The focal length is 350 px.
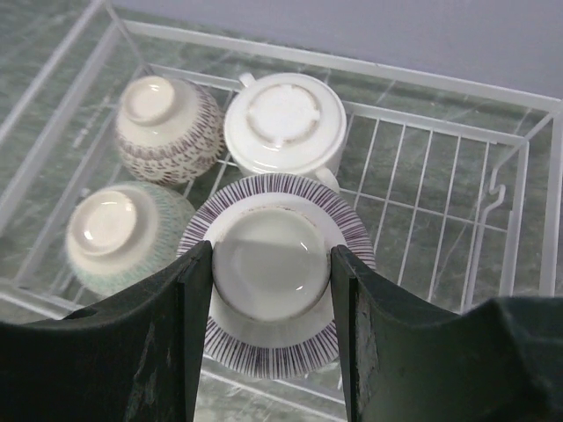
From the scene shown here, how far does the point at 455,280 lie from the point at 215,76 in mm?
362

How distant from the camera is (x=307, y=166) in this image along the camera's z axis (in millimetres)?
284

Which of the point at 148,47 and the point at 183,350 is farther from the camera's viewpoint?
the point at 148,47

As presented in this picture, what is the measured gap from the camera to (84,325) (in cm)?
6.2

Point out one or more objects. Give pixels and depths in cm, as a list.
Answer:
- purple-striped bowl (273, 347): 14.9 cm

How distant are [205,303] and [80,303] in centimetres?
29.1

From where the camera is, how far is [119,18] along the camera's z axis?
0.328 meters

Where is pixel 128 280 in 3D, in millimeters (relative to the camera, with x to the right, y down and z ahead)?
(-122, 56, 265)

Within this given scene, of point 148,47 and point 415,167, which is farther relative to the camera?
point 148,47

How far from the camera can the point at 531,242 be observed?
33.6 cm

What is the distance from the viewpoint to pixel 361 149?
1.268 ft

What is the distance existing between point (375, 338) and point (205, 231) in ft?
0.340

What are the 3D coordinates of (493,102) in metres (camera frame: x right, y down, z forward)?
(0.236, -0.122, 0.393)

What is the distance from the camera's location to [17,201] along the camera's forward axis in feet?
0.926

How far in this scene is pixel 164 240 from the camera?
0.273 m

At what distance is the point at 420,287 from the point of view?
1.082 feet

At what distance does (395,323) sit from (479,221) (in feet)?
1.085

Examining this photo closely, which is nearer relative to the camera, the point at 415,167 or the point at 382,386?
the point at 382,386
